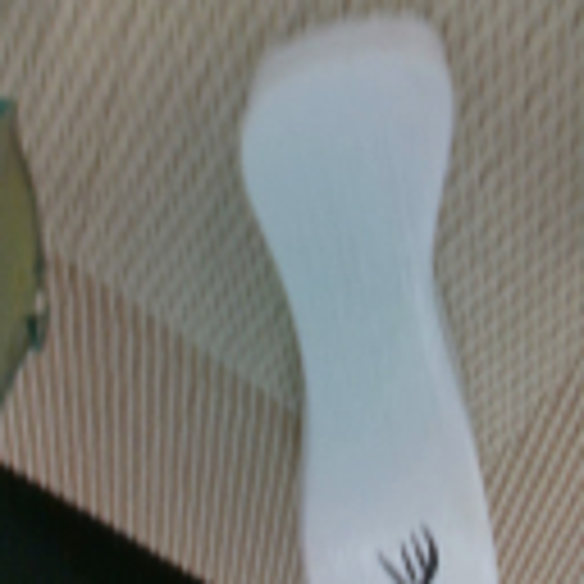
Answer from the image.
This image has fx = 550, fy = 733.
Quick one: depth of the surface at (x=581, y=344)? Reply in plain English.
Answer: Roughly 8.4 centimeters from the viewpoint.
